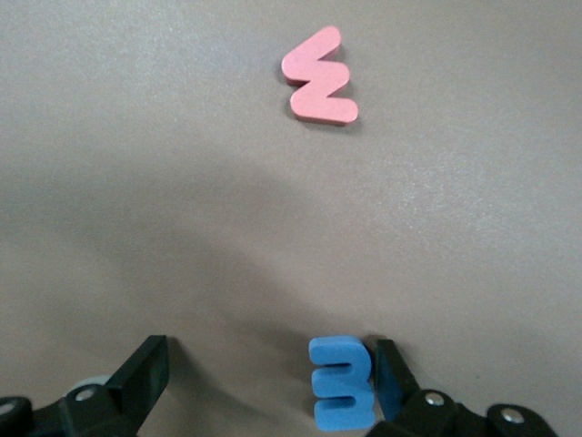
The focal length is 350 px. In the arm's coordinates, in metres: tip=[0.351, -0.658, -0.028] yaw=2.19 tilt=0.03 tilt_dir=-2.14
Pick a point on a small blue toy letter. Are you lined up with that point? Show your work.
Small blue toy letter: pixel (340, 382)
Spot straight below the gripper: (271, 355)
Gap right in the picture ≈ 0.029 m
Gap up in the picture ≈ 0.001 m
Picture right, in the arm's axes = (cos(yaw), sin(yaw)) = (cos(2.19), sin(2.19)) = (-0.580, 0.814)
Picture up, in the arm's axes = (-sin(yaw), cos(yaw)) = (-0.814, -0.580)
Move = gap right * picture right + gap up * picture up = 0.029 * (-0.580, 0.814) + 0.001 * (-0.814, -0.580) = (-0.018, 0.023) m
New position = tip + move = (0.351, -0.658) + (-0.018, 0.023) = (0.333, -0.635) m
Length of the move = sqrt((-0.018)^2 + 0.023^2) = 0.029 m
Lined up (within 0.02 m)? 0.029 >= 0.02, so no
